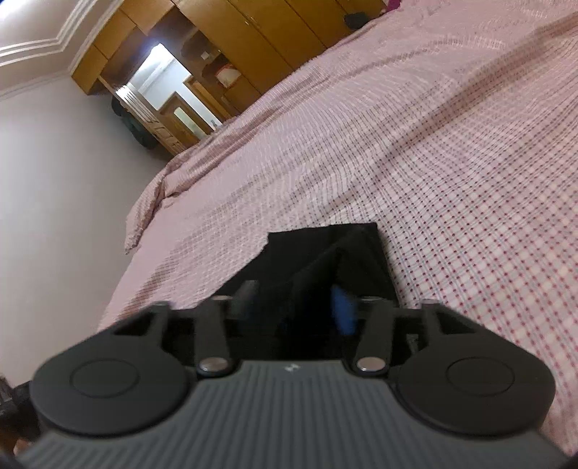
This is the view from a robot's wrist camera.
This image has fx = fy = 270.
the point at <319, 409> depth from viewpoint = 0.045 meters
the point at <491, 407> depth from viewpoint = 0.036 meters
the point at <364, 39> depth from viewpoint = 0.714 meters
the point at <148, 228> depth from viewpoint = 1.017 meters
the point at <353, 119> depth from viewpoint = 0.335 meters
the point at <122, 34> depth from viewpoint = 1.904 meters
